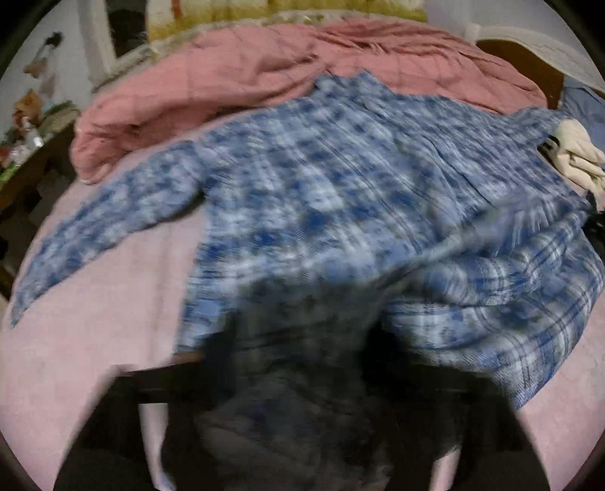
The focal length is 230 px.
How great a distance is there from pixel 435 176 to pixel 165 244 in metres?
0.273

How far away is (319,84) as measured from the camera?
1.358 ft

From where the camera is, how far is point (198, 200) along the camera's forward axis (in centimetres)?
22.1

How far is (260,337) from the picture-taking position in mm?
123

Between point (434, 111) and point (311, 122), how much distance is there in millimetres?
292

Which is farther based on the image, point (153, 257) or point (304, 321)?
point (153, 257)

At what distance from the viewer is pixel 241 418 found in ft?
0.302

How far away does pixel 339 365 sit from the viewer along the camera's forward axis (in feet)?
0.361

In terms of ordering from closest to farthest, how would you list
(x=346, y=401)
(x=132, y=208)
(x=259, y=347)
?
(x=346, y=401) → (x=259, y=347) → (x=132, y=208)

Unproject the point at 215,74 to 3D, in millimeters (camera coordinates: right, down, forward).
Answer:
(-178, -368, 352)

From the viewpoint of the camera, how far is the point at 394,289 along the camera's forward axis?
0.132 meters

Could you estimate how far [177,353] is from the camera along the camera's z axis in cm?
11.7

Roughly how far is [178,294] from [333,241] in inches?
4.68

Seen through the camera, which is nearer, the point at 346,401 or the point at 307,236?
the point at 346,401

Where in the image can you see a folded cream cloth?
(575, 151)

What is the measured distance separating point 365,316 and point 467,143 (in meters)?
0.375

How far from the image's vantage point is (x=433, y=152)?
10.02 inches

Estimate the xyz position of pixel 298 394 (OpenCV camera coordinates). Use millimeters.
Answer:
(-1, 71, 101)

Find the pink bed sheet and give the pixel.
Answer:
(95,332)

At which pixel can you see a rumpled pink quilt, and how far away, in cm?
(265,76), 41.6 cm
